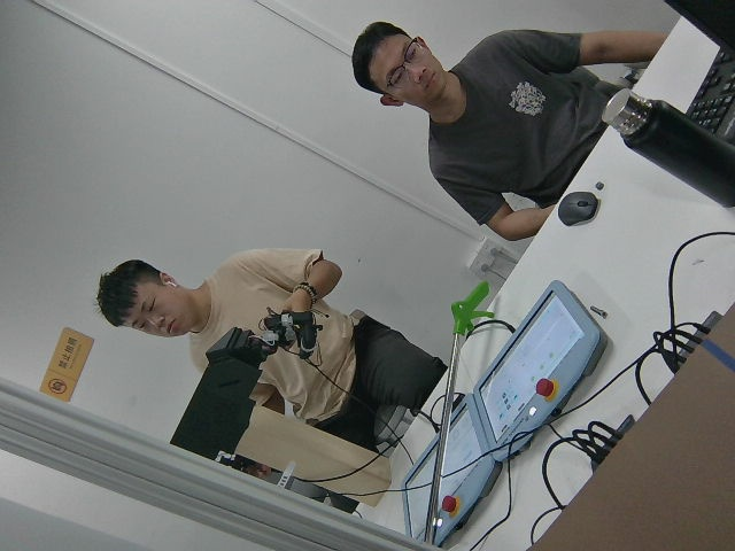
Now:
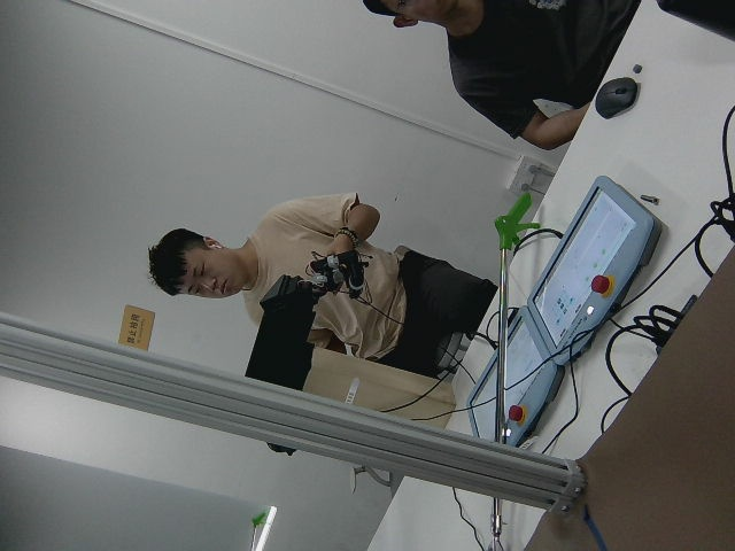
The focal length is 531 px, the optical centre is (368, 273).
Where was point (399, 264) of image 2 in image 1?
[353, 328]
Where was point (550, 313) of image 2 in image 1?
[494, 406]
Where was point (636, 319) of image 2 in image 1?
[574, 433]
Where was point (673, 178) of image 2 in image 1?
[622, 296]
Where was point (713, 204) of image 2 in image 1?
[656, 334]
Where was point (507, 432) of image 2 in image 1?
[438, 521]
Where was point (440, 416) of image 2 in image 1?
[373, 493]
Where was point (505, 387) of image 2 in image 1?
[442, 474]
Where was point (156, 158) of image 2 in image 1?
[125, 185]
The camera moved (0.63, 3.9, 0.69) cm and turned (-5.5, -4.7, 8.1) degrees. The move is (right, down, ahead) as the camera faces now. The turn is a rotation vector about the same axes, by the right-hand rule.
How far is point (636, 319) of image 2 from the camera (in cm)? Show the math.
Same point in image 1: (574, 433)
Lens distortion: small
Without the rotation = (574, 433) rotated by (5.5, 4.7, -8.1) degrees = (638, 350)
Shift in y = 350 - 319 = 31 px
Pixels from centre = 350 - 273 = 77 px
Depth = (focal length * move down - pixels from centre * move ahead) / shift = (531 * 3.9 - 77 * 0.69) / 31 = (2070.9 - 53.13) / 31 = 2017.77 / 31 = 65.1 cm
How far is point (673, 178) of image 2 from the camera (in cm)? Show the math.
Same point in image 1: (622, 296)
Lens distortion: small
Without the rotation = (622, 296) rotated by (5.5, 4.7, -8.1) degrees = (676, 204)
Shift in y = 204 - 178 = 26 px
Pixels from centre = 204 - 273 = -69 px
Depth = (focal length * move down - pixels from centre * move ahead) / shift = (531 * 3.9 - (-69) * 0.69) / 26 = (2070.9 - (-47.61)) / 26 = 2118.51 / 26 = 81.5 cm
